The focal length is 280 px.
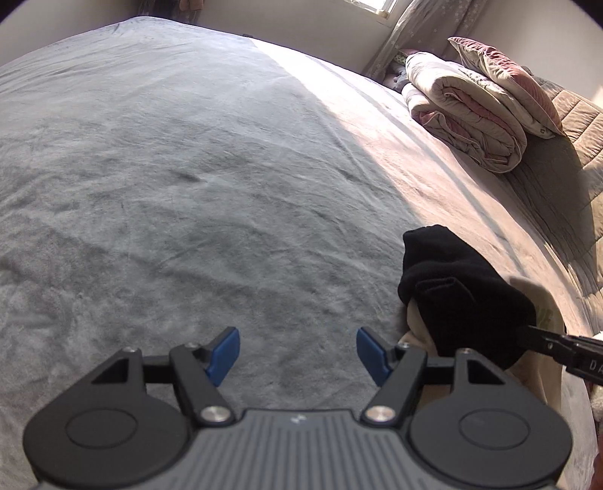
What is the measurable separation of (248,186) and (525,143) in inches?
45.46

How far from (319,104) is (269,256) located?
1.561 feet

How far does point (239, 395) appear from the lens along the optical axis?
157 mm

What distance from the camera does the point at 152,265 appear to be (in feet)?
0.613

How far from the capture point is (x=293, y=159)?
349 millimetres

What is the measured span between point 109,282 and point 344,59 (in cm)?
243.6

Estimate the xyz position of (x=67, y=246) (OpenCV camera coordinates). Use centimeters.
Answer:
(-17.7, -1.5, 16.3)

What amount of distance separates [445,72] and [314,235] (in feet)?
3.074

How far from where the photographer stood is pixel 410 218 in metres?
0.370

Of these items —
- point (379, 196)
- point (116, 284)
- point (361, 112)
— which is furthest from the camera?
point (361, 112)

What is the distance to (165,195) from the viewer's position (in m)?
0.233

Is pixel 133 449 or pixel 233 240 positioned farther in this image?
pixel 233 240

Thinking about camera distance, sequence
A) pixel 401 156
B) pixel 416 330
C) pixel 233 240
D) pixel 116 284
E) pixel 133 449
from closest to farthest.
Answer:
pixel 133 449 → pixel 116 284 → pixel 416 330 → pixel 233 240 → pixel 401 156

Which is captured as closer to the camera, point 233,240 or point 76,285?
point 76,285

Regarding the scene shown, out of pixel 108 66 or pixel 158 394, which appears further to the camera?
pixel 108 66

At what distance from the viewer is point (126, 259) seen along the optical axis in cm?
18.0

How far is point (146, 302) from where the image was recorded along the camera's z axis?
16.8 centimetres

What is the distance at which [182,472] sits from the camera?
0.039m

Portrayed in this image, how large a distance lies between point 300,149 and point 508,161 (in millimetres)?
972

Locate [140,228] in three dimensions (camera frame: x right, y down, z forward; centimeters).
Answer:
(-12.7, -2.9, 20.1)

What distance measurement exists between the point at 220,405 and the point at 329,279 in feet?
0.613

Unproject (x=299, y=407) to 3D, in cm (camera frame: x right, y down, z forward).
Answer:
(0.1, 9.1, 16.5)

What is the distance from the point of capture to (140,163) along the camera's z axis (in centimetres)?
24.6
